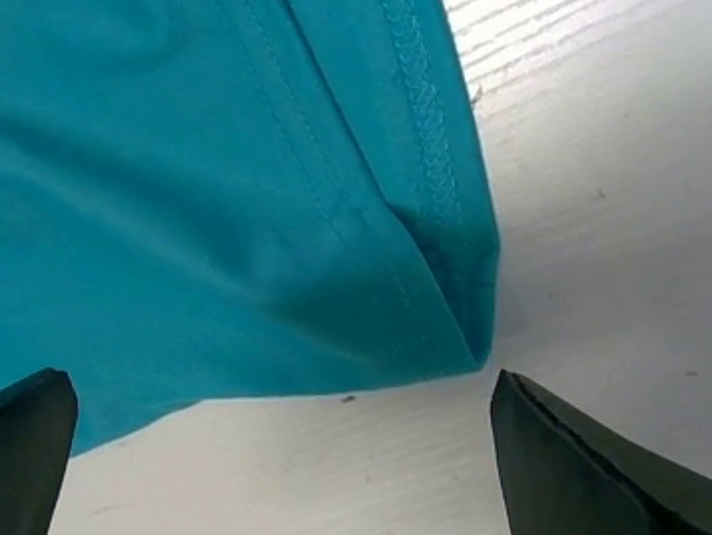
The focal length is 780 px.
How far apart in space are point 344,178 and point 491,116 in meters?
0.043

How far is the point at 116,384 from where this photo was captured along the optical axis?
0.256m

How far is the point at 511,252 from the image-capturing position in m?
0.212

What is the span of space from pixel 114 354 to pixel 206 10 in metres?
0.113

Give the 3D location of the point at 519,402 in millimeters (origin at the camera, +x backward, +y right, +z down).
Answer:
(-134, 28, 23)

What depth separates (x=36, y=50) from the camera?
23.2 cm

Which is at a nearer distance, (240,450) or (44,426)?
(44,426)

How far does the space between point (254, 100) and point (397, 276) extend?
63 mm

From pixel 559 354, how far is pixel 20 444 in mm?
145

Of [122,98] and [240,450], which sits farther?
[240,450]

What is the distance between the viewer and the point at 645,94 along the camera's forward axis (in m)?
0.194

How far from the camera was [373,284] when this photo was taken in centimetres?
22.0

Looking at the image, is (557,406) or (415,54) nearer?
(557,406)

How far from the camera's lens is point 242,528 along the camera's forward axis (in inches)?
10.17

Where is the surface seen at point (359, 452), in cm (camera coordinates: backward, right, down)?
(-23.9, 0.1, 5.7)

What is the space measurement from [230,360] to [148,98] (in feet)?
0.270

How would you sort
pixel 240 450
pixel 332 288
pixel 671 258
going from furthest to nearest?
pixel 240 450 > pixel 332 288 > pixel 671 258

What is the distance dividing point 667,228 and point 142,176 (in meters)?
0.147

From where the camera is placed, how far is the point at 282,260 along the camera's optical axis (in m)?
0.228

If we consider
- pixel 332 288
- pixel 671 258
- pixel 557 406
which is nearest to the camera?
pixel 557 406

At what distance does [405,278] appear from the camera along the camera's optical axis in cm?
21.7

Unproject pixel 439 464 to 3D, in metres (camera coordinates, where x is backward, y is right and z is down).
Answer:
(-0.233, 0.025, 0.059)

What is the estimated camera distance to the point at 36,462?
0.126 metres
